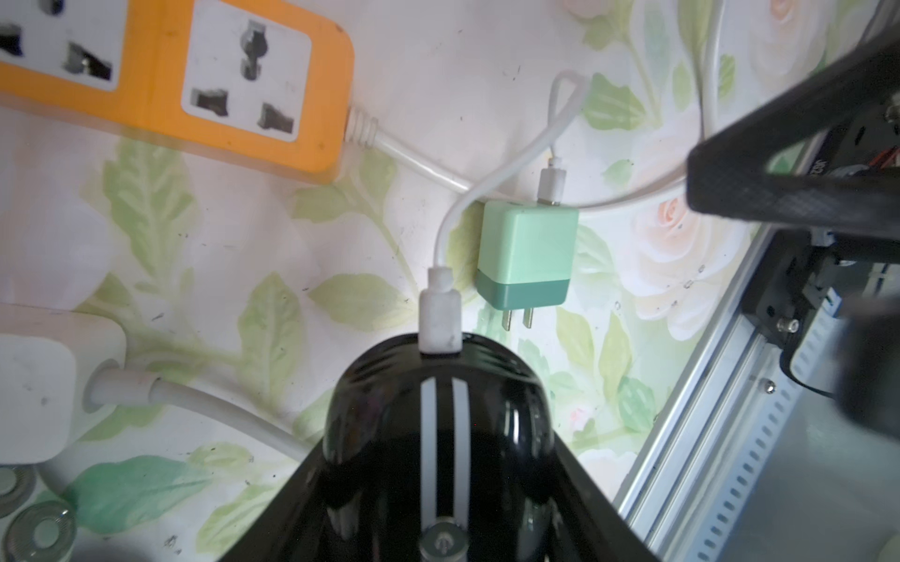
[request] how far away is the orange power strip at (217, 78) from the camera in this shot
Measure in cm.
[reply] about 9.9 centimeters
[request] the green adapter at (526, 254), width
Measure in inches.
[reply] about 1.7 inches
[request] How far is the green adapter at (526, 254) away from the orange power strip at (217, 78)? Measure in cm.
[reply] about 12.7 centimeters
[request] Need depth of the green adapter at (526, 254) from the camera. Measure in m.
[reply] about 0.143 meters
